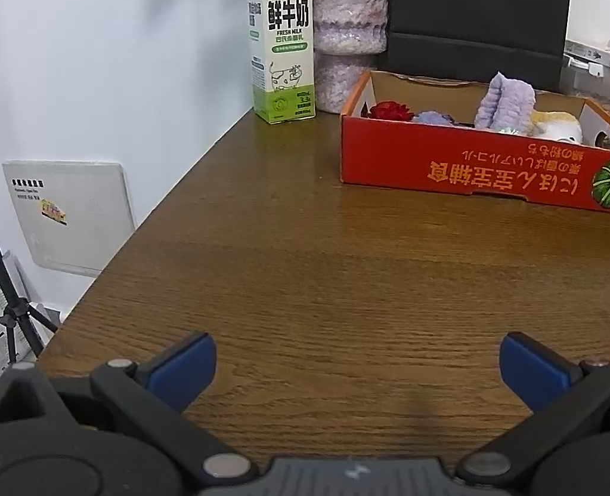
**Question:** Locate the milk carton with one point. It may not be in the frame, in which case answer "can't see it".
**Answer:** 282,41

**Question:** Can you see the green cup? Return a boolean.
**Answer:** false

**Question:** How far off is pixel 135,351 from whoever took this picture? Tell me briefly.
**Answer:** 0.266 m from the camera.

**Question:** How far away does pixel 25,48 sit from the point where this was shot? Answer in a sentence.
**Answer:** The depth is 0.794 m.

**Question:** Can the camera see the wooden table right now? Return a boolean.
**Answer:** true

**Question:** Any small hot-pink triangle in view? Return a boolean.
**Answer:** false

